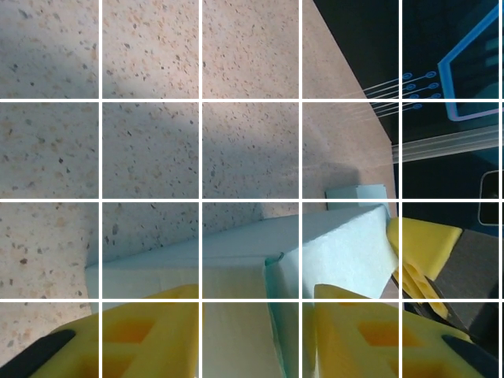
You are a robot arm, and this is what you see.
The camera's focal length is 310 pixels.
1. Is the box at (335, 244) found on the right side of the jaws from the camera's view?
Yes
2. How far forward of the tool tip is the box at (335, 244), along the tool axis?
3.3 cm
